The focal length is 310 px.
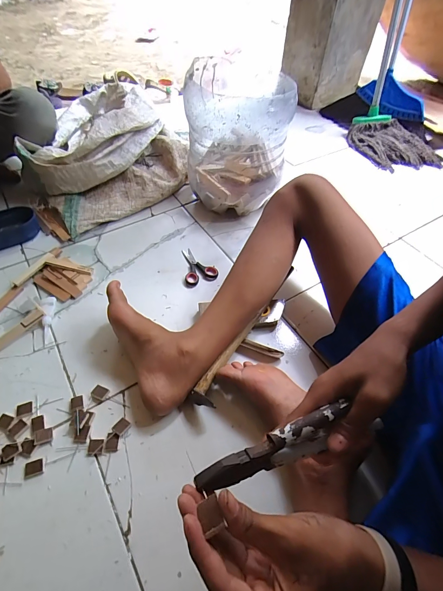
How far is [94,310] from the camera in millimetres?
615

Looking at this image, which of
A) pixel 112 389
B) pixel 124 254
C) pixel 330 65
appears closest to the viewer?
pixel 112 389

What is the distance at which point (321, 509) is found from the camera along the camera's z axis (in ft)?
1.231

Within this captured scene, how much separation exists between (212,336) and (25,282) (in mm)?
431

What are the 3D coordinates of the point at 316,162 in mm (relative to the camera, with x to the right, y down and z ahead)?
(309, -431, 994)

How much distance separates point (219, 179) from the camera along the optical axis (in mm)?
754

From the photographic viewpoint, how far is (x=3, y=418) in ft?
1.561

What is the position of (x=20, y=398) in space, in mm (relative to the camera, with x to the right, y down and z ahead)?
(-330, 170, 505)

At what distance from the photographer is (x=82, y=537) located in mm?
397

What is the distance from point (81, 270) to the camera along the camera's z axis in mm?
664

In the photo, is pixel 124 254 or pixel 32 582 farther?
pixel 124 254

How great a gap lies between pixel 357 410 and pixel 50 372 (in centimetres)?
49.4

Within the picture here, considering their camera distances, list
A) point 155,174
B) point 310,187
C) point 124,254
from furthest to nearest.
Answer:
point 155,174 → point 124,254 → point 310,187

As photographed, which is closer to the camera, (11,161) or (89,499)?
(89,499)

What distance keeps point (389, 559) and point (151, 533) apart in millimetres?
295

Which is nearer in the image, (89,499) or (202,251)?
(89,499)

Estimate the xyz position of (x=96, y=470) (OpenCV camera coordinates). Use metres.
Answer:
(-0.180, 0.253, 0.445)

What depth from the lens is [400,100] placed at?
106.2 cm

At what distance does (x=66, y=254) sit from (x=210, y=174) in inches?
15.38

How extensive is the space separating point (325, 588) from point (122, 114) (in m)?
0.920

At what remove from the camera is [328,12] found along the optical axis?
102.7cm

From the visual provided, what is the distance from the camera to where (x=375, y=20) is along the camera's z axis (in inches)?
43.65

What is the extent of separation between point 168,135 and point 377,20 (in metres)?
0.935
